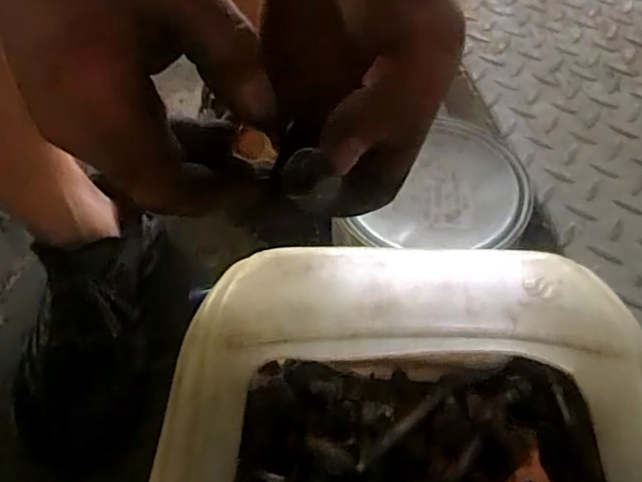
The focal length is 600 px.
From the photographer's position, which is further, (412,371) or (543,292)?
(412,371)

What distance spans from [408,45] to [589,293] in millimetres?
209

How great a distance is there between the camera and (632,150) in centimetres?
54.7

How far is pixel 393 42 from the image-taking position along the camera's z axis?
0.702ft

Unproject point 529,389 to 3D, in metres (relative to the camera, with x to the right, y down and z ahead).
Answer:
(0.147, 0.104, 0.425)

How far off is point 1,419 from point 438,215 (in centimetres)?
42.4

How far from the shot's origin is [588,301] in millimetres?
340

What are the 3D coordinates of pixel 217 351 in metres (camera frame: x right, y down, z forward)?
(-0.058, 0.061, 0.333)

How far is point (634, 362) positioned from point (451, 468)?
0.13 m

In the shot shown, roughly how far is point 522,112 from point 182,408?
0.44 m

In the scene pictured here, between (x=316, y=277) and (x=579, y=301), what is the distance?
0.15 m

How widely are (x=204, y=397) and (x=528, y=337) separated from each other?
6.81 inches

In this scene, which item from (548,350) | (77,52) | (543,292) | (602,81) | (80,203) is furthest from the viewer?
(602,81)

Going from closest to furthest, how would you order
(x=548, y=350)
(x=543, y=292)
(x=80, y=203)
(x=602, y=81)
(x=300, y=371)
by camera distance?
(x=548, y=350), (x=543, y=292), (x=300, y=371), (x=80, y=203), (x=602, y=81)

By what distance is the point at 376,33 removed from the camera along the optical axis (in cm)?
21.8

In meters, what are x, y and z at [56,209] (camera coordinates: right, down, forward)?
(-0.209, -0.025, 0.467)

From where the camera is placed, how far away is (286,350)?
1.033ft

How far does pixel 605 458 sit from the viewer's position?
28.5 cm

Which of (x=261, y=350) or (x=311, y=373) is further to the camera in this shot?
(x=311, y=373)

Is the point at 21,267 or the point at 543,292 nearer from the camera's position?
the point at 543,292

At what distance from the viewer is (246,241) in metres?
0.62

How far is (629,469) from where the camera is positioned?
0.918 feet

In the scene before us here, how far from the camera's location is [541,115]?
58.3 centimetres
